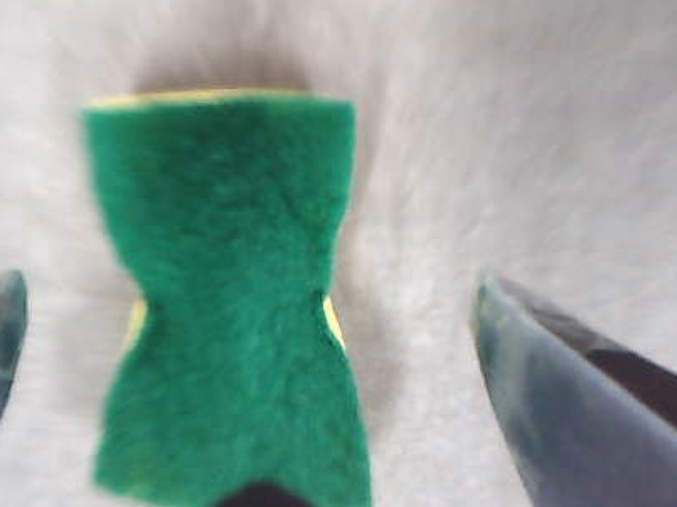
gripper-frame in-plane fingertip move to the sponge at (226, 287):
left: 0.5 centimeters / down: 2.3 centimeters
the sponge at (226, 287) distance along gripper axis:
3.8 centimeters
